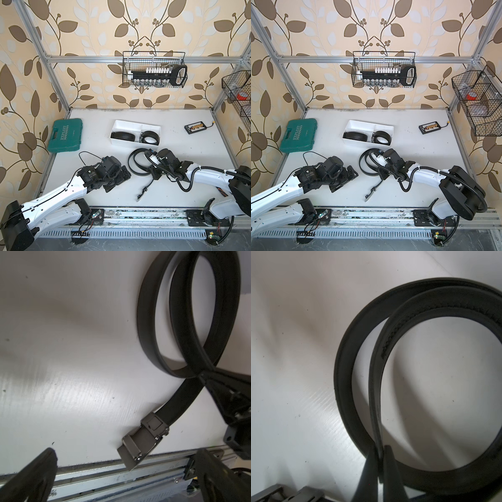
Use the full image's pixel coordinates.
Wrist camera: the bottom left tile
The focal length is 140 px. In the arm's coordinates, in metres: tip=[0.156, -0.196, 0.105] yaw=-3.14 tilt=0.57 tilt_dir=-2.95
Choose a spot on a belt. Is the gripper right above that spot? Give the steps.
Belt: pixel (147, 322)
Spot straight below the gripper: (85, 395)
Offset right in the picture ≈ 0.075 m
Offset up in the picture ≈ 0.077 m
Picture right, in the arm's axes = (cos(yaw), sin(yaw)) = (cos(-3.14), sin(-3.14)) = (-1.000, -0.002)
Picture up, in the arm's axes = (-sin(yaw), cos(yaw)) = (0.002, -1.000)
Move = offset right * picture right + offset up * picture up = 0.075 * (-1.000, -0.002) + 0.077 * (0.002, -1.000) = (-0.075, -0.077) m
Goal = tip + move = (0.156, -0.196) + (-0.075, -0.077) = (0.081, -0.273) m
Distance to move = sqrt((-0.075)^2 + (-0.077)^2) = 0.107 m
Lined up (within 0.02 m)? 0.107 >= 0.02, so no
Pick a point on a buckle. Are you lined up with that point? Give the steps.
Buckle: pixel (143, 441)
Spot straight below the gripper: (85, 395)
Offset right in the picture ≈ 0.074 m
Offset up in the picture ≈ -0.086 m
Picture right, in the arm's axes = (cos(yaw), sin(yaw)) = (cos(-3.14), sin(-3.14)) = (-1.000, -0.002)
Picture up, in the arm's axes = (-sin(yaw), cos(yaw)) = (0.002, -1.000)
Move = offset right * picture right + offset up * picture up = 0.074 * (-1.000, -0.002) + (-0.086) * (0.002, -1.000) = (-0.074, 0.086) m
Goal = tip + move = (0.156, -0.196) + (-0.074, 0.086) = (0.082, -0.110) m
Distance to move = sqrt((-0.074)^2 + 0.086^2) = 0.113 m
Lined up (within 0.02 m)? 0.113 >= 0.02, so no
